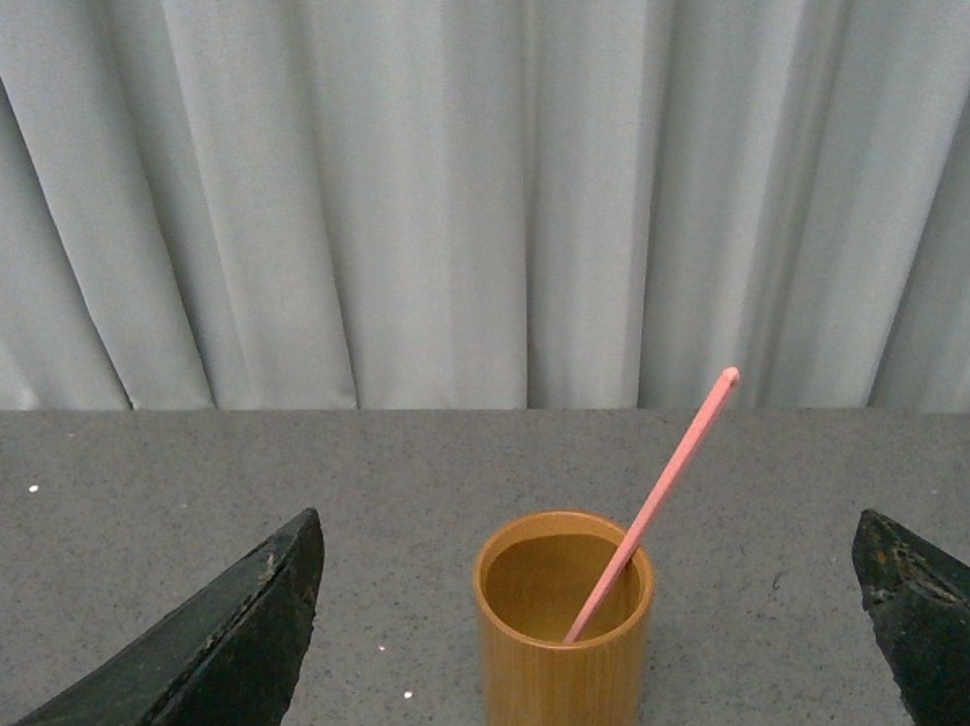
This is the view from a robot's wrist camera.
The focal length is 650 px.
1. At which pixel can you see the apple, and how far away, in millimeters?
not in this picture
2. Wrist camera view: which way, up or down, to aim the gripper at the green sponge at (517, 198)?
green sponge not found
